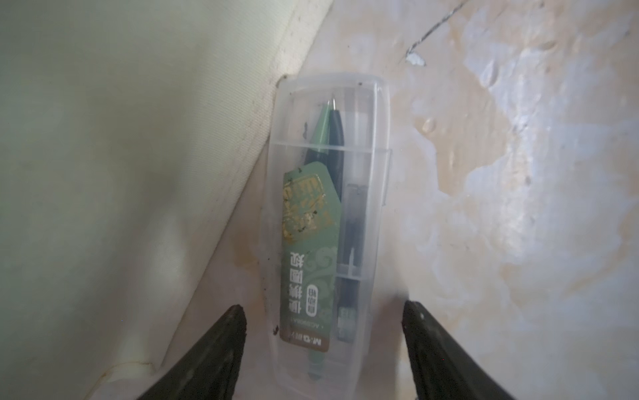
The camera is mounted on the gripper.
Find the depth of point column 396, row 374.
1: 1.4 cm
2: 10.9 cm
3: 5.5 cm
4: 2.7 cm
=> 2: 10.9 cm
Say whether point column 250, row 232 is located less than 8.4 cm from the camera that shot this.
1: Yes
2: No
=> 2: No
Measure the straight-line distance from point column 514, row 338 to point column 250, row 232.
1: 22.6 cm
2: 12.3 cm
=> 2: 12.3 cm
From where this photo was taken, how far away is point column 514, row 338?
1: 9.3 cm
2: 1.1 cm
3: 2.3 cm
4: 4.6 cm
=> 1: 9.3 cm
